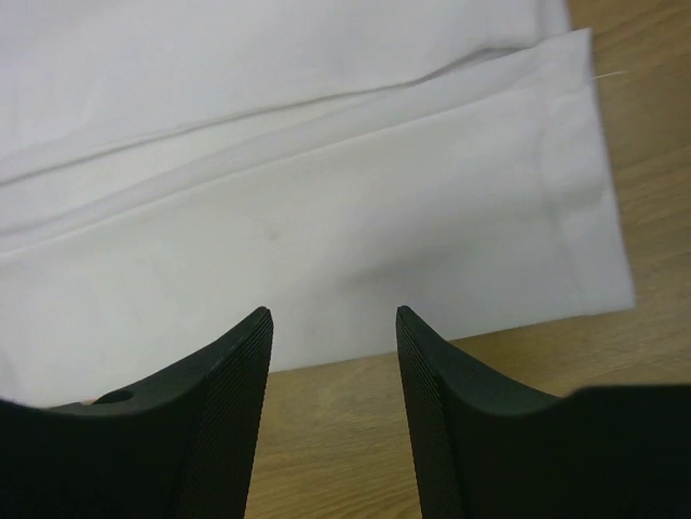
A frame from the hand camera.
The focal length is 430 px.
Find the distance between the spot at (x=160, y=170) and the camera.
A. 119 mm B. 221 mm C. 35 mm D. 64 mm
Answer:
B
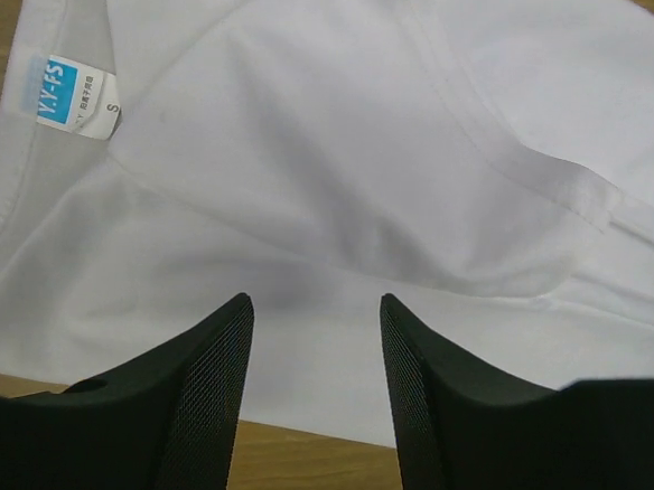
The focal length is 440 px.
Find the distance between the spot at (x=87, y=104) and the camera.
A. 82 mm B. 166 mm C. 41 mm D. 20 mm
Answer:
B
